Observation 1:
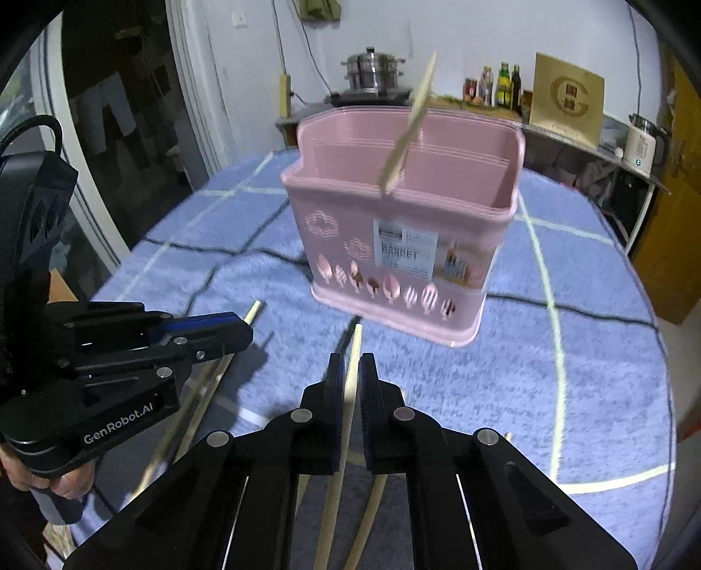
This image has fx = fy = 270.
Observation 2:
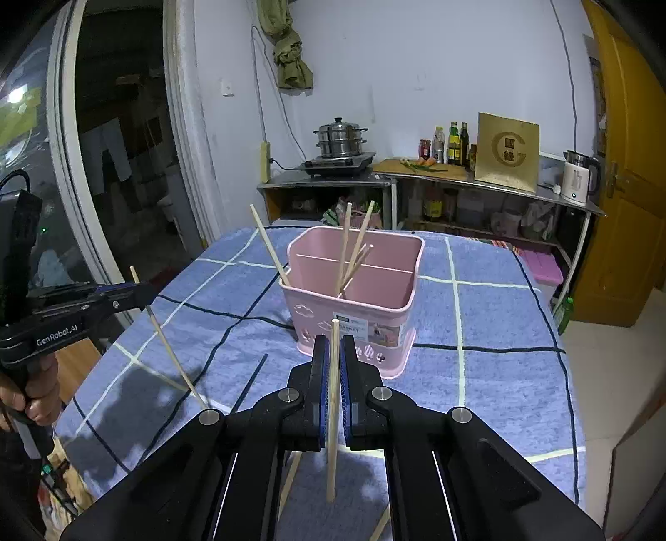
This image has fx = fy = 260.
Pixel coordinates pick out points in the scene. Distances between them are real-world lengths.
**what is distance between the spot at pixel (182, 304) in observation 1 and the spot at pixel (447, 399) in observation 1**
261 mm

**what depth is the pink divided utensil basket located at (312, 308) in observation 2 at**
277 mm

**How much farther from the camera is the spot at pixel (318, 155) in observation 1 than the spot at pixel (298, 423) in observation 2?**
112 mm

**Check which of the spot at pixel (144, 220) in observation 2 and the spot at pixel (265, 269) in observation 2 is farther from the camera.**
The spot at pixel (144, 220) in observation 2

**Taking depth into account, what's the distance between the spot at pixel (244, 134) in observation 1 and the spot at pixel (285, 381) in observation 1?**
1177 mm

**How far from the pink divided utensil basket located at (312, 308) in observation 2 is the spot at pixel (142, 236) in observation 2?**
3712 mm

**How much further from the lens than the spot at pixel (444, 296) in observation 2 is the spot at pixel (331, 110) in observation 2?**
997 mm

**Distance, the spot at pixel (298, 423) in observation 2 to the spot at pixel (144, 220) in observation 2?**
3884 mm

